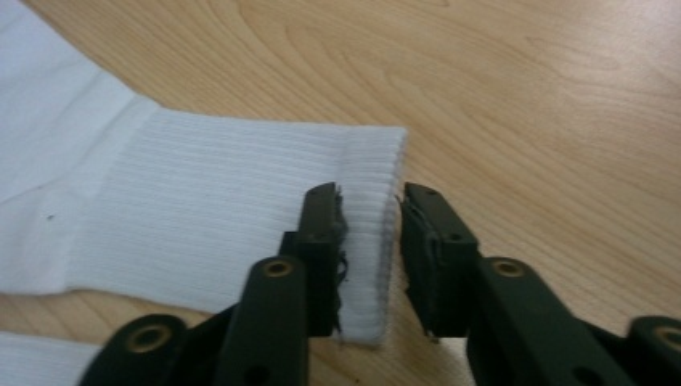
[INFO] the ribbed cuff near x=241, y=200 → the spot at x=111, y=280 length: 0.051 m
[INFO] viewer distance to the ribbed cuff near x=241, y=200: 0.111 m
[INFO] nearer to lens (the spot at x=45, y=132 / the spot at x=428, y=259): The spot at x=428, y=259
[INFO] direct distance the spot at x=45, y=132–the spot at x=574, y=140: 0.204 m
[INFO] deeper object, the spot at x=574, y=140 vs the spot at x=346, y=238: The spot at x=574, y=140
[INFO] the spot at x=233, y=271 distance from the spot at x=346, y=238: 0.031 m
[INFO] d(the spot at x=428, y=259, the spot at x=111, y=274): 0.103 m
